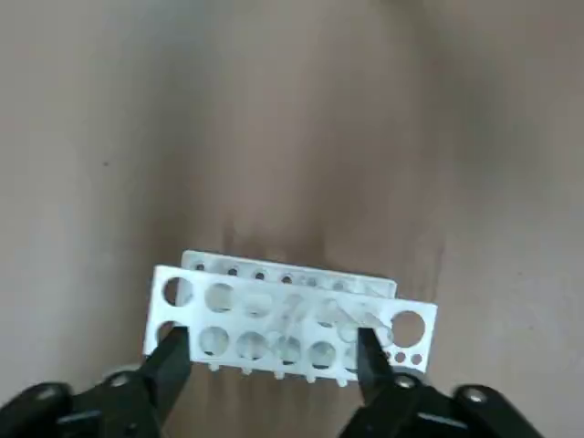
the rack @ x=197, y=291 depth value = 0.27 m
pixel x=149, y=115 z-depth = 0.35 m
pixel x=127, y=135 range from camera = 0.35 m
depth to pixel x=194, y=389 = 0.37 m
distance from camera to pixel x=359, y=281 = 0.37 m
